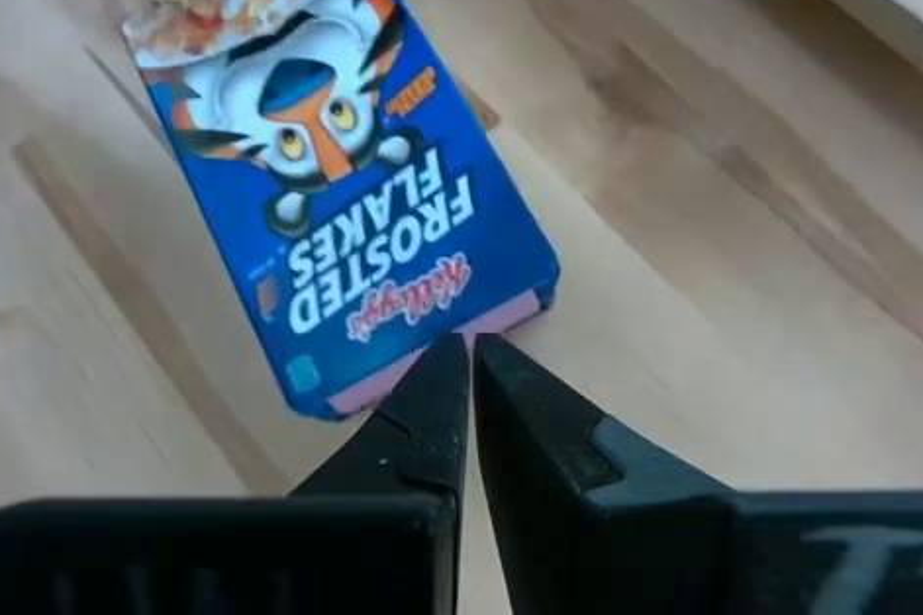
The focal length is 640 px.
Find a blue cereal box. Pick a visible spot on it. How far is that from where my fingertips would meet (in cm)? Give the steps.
Where the fingertips would meet: at (480, 368), depth ≈ 10.9 cm
Blue cereal box: at (387, 249), depth ≈ 15.1 cm
Ahead = object depth − fingertip depth = 15.1 − 10.9 = 4.2 cm
Right of the fingertips ≈ -1.8 cm
Down from the fingertips ≈ -2.1 cm
Distance = √(ahead² + right² + down²) = √(4.2² + (-1.8)² + (-2.1)²) = 5.0 cm
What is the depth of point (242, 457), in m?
0.19
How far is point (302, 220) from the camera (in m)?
0.15
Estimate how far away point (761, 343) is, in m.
0.17
